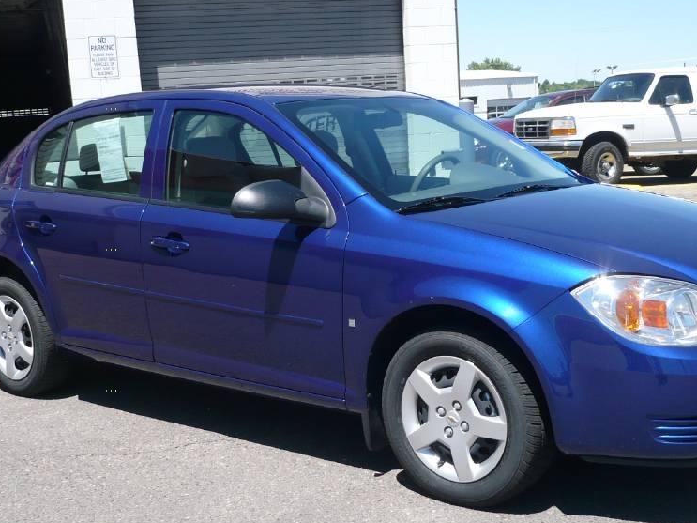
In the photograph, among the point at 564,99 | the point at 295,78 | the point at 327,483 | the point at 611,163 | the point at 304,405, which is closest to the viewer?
the point at 327,483

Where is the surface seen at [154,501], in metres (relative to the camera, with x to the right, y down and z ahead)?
(-0.79, 0.97, 4.00)

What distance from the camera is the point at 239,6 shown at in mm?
12630

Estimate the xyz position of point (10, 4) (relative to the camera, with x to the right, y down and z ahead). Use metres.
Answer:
(-5.25, -4.00, 15.64)

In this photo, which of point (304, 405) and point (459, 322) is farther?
point (304, 405)

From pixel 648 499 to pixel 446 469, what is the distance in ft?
2.57

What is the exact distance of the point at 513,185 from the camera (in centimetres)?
447

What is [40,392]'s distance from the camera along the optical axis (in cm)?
555

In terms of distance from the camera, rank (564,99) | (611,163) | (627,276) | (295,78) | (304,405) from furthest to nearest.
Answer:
(564,99)
(611,163)
(295,78)
(304,405)
(627,276)

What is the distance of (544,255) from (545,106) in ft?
54.9

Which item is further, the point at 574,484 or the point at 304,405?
the point at 304,405

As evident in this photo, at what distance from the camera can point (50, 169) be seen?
17.6 feet

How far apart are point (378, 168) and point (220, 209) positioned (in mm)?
742

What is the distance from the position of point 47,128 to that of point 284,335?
220cm

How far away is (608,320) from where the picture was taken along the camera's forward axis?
3.35 m

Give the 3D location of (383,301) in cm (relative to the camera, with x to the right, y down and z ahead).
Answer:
(14, 16, 381)

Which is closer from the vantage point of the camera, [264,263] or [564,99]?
[264,263]

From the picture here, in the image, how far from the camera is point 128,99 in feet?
16.7

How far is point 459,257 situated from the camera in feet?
12.0

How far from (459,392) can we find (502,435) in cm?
23

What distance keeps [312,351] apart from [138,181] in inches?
52.9

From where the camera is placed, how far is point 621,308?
11.0 ft

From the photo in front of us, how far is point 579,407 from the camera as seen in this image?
3374 millimetres
